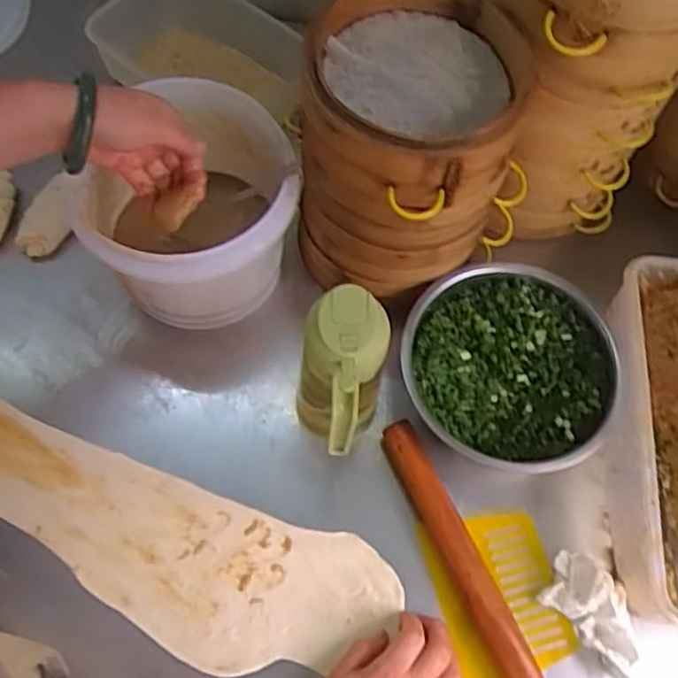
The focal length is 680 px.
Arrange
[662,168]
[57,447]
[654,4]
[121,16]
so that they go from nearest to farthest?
[654,4], [57,447], [662,168], [121,16]

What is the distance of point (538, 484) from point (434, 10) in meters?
0.431

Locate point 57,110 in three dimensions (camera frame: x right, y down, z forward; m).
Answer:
(-0.192, -0.155, 0.461)

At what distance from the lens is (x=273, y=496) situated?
24.88 inches

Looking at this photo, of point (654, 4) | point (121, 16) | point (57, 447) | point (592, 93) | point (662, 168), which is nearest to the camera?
point (654, 4)

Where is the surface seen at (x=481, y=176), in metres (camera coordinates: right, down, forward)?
(0.110, -0.125, 0.521)

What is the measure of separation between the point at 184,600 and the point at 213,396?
0.182 meters

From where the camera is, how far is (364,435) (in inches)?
25.29

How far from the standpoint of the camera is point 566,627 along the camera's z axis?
1.888 ft

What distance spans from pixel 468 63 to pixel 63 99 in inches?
12.12

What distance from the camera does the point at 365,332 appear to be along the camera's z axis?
492mm

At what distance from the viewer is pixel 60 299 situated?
0.663 meters

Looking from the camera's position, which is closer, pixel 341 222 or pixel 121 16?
pixel 341 222

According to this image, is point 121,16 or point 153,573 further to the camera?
point 121,16

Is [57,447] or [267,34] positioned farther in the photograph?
[267,34]

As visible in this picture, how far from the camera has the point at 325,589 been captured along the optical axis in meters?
0.576

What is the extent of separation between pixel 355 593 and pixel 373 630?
3.3 cm

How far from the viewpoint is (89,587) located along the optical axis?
1.867 ft

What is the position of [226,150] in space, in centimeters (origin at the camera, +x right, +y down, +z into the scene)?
(-10.9, -18.3, 65.8)

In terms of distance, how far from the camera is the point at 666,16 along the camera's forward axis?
0.471 metres

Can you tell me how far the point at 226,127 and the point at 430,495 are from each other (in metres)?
0.382

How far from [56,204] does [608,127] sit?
1.715 feet

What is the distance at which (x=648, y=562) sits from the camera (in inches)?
20.63
